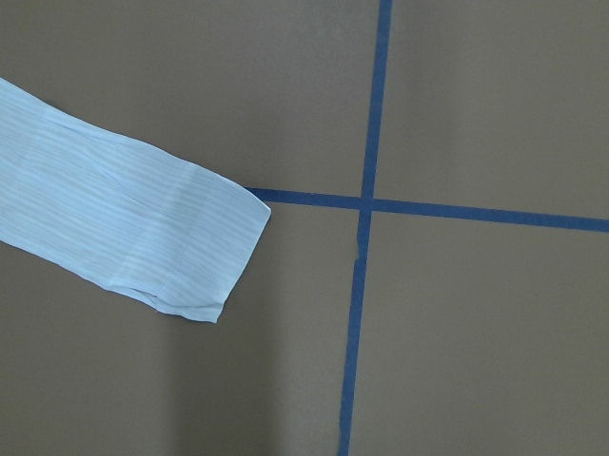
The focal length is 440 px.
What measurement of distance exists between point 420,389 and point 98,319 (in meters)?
0.267

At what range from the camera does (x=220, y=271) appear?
13.82 inches

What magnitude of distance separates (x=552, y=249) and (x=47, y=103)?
424mm

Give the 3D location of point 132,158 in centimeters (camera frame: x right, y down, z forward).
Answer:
(-14.0, -5.5, 35.6)

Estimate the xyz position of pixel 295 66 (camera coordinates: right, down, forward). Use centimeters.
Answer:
(-0.8, -12.9, 35.2)

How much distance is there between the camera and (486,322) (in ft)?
1.149

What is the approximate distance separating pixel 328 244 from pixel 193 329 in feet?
0.425

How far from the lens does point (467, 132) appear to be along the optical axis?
0.349 m

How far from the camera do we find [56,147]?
0.357 metres

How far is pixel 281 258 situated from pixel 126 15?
0.767 feet

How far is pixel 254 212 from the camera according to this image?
351 mm

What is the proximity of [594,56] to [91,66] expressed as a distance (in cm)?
40.1

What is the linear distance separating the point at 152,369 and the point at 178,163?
0.168 meters

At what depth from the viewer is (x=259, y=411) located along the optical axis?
0.356m

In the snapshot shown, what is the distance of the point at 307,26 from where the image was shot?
35.1 centimetres

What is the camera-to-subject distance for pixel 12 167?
357 millimetres

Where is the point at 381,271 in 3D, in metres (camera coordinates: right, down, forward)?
(0.060, 0.036, 0.352)

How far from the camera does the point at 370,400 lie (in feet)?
1.159
